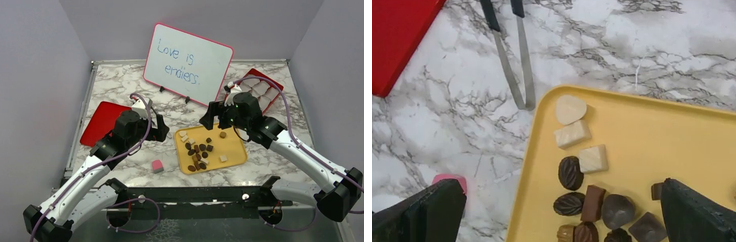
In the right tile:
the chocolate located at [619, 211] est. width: 0.03 m
